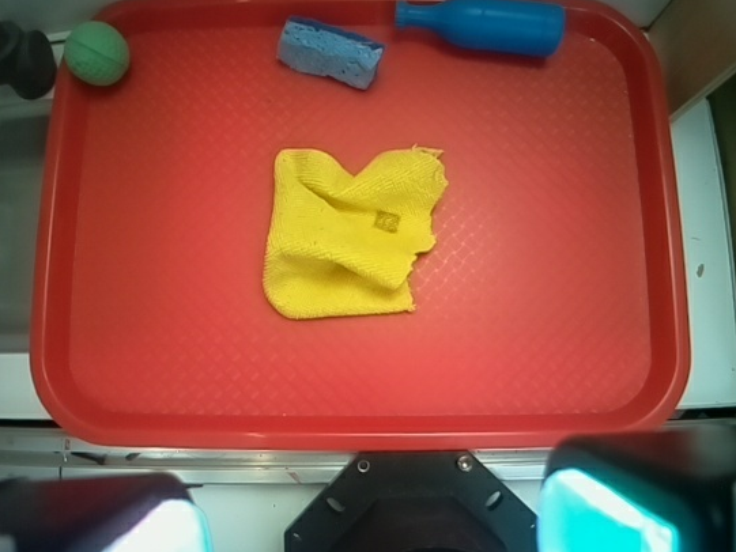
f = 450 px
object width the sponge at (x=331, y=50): 3.3 centimeters.
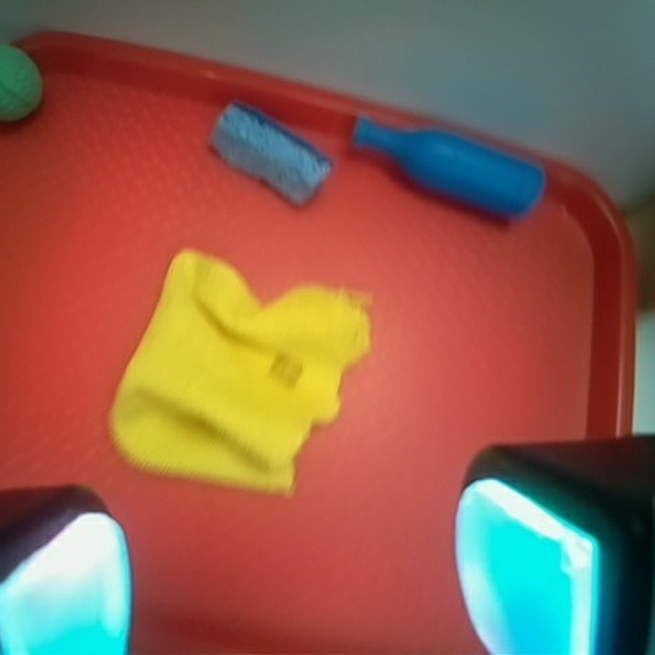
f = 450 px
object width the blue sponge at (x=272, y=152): 3.3 centimeters.
